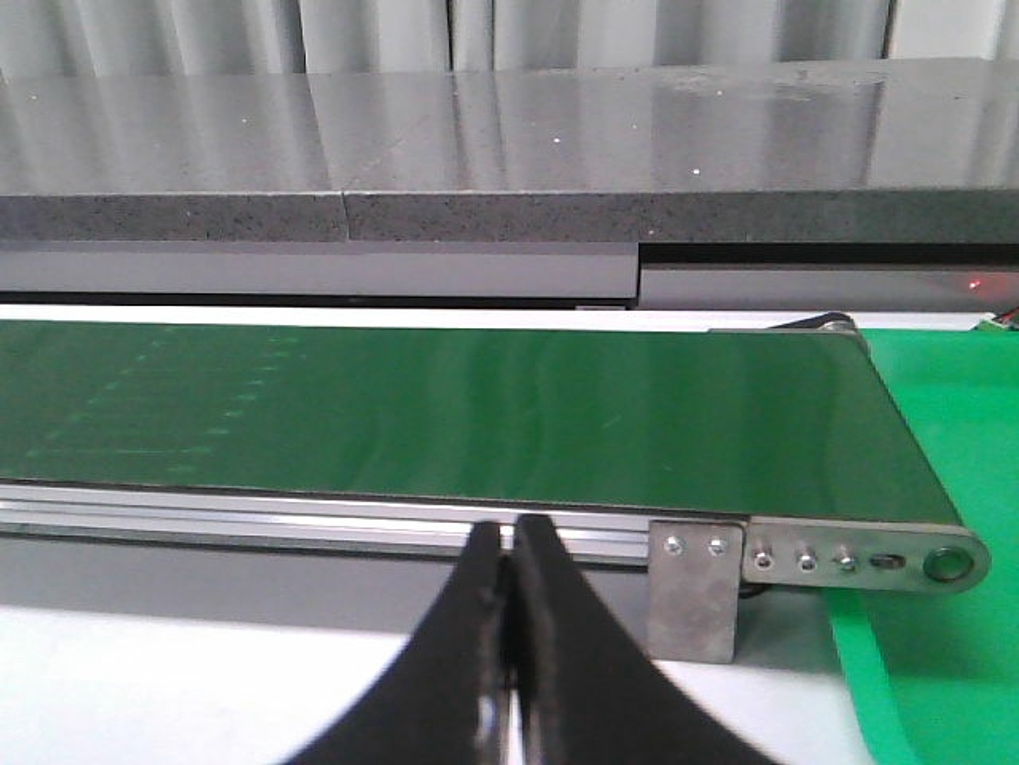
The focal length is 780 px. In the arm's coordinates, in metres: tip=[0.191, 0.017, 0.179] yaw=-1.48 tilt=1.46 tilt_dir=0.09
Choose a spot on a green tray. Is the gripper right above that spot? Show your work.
Green tray: pixel (932, 662)
Spot straight below the gripper: below the image
Gap right in the image ≈ 0.154 m
Gap up in the image ≈ 0.134 m
Image right, in the arm's axes = (cos(yaw), sin(yaw)) = (cos(-1.48), sin(-1.48)) = (0.091, -0.996)
Image up, in the arm's axes = (-sin(yaw), cos(yaw)) = (0.996, 0.091)
Move = gap right × image right + gap up × image up = 0.154 × (0.091, -0.996) + 0.134 × (0.996, 0.091) = (0.147, -0.141) m
New position = tip + move = (0.191, 0.017) + (0.147, -0.141) = (0.338, -0.124) m
Distance to move = √(0.147² + (-0.141)²) = 0.204 m
Lined up (within 0.02 m)? 0.204 ≥ 0.02, so no
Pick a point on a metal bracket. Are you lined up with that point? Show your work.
Metal bracket: pixel (694, 557)
Spot straight below the gripper: below the image
Gap right in the image ≈ 0.060 m
Gap up in the image ≈ 0.140 m
Image right, in the arm's axes = (cos(yaw), sin(yaw)) = (cos(-1.48), sin(-1.48)) = (0.091, -0.996)
Image up, in the arm's axes = (-sin(yaw), cos(yaw)) = (0.996, 0.091)
Move = gap right × image right + gap up × image up = 0.060 × (0.091, -0.996) + 0.140 × (0.996, 0.091) = (0.145, -0.047) m
New position = tip + move = (0.191, 0.017) + (0.145, -0.047) = (0.336, -0.030) m
Distance to move = √(0.145² + (-0.047)²) = 0.152 m
Lined up (within 0.02 m)? 0.152 ≥ 0.02, so no
